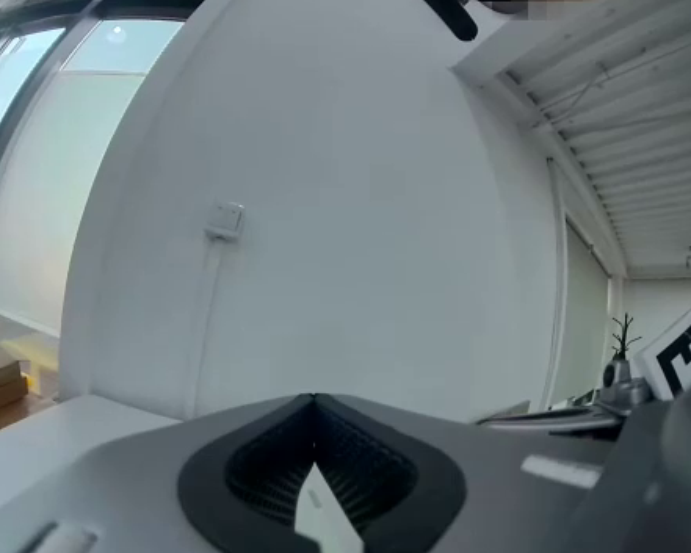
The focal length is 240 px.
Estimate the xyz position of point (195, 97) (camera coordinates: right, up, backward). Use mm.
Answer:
(-416, 524, -497)

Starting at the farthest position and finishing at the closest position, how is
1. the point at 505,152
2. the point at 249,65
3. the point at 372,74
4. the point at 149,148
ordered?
the point at 505,152 → the point at 372,74 → the point at 249,65 → the point at 149,148

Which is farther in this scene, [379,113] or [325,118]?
[379,113]

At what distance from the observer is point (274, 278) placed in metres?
0.579

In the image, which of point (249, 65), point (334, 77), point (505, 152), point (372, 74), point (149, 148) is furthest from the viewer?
point (505, 152)

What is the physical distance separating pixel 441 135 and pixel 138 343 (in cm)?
126.4

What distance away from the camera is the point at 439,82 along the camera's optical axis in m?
0.943

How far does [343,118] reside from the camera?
69.3 cm

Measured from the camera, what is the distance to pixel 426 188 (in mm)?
819

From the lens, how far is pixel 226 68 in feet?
1.756

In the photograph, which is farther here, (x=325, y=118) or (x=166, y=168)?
(x=325, y=118)

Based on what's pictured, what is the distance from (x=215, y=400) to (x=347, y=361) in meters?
0.369

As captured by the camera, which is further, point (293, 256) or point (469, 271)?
point (469, 271)

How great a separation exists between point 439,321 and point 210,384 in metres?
0.740

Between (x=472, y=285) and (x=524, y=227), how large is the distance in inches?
24.08

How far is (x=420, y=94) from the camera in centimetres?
86.8

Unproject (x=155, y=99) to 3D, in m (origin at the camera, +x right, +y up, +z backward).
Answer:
(-0.512, 0.507, -0.437)

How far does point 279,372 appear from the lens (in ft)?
1.863

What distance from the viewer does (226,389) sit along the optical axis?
0.509 m

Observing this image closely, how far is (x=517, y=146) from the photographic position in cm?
122.7

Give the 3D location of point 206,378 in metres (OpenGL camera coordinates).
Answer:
(-0.338, -0.254, -0.490)

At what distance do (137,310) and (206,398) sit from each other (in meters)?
0.277

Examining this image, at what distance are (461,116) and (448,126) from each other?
157 millimetres
